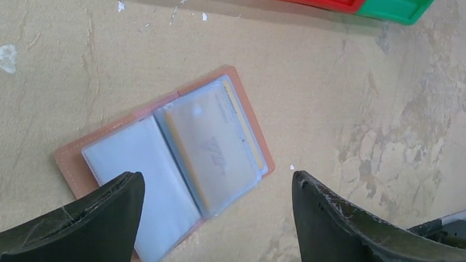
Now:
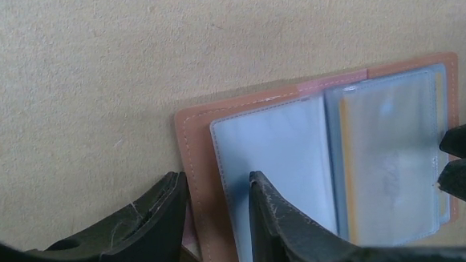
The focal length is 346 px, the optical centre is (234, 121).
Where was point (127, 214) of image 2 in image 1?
on the gripper
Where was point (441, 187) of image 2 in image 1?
moved
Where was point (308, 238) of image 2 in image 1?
on the gripper
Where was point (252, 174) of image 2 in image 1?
moved
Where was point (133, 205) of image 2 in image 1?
on the gripper
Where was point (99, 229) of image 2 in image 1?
on the gripper
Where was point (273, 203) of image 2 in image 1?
on the gripper
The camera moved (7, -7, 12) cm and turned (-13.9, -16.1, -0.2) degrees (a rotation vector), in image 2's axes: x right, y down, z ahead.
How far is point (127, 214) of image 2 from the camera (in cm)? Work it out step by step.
In image 1: it moves with the camera, so can't triangulate
Depth ≈ 9.2 cm
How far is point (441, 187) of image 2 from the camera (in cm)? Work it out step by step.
In image 1: it moved, so can't triangulate
Depth ≈ 14.8 cm
